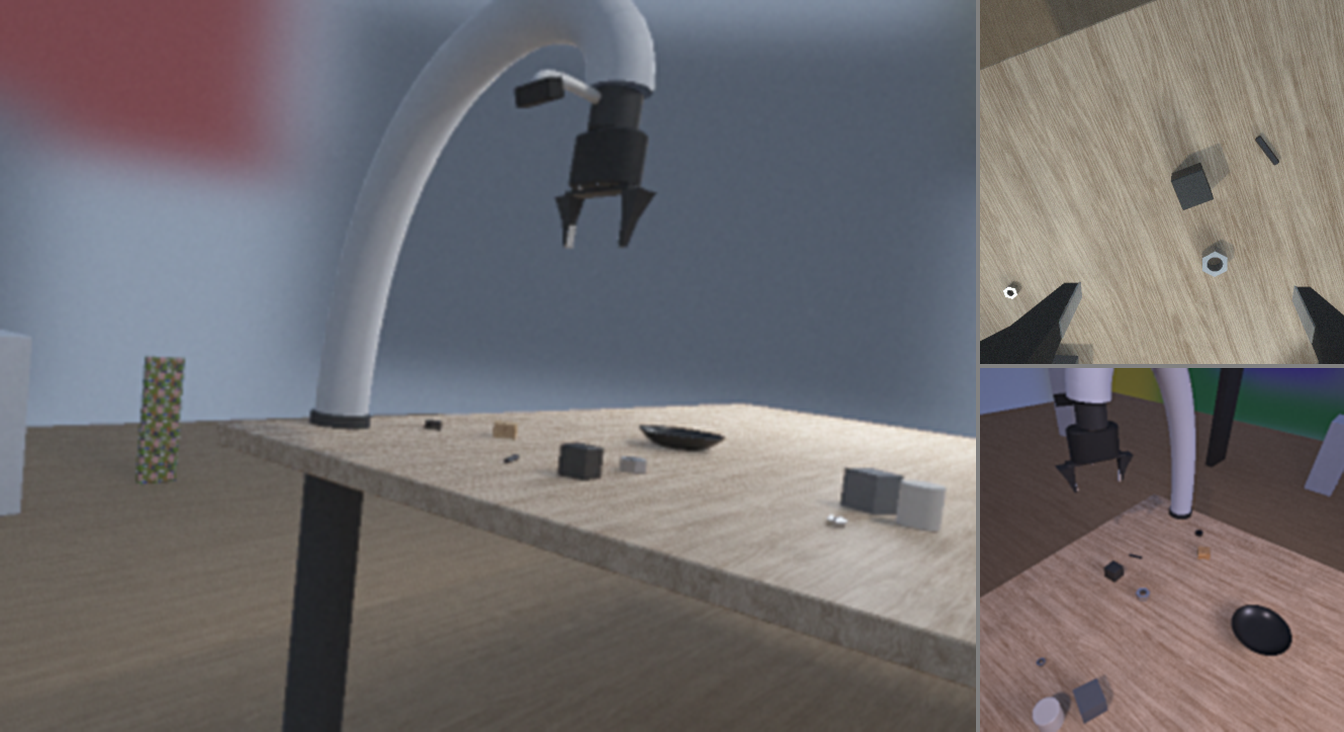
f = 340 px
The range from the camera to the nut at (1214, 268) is 449 mm.
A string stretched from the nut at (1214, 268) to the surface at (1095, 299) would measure 171 mm.
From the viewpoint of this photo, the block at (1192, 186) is 390 mm away.
